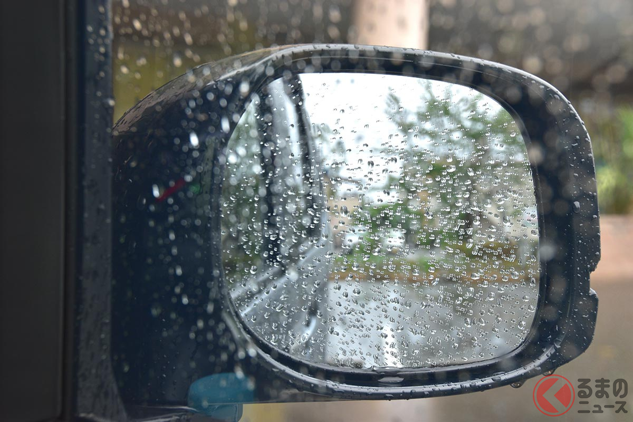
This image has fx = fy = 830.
[INFO] the mirror glass @ column 380, row 222 observed depth: 44.4 centimeters
[INFO] object width the mirror glass @ column 380, row 222: 18.0 centimeters
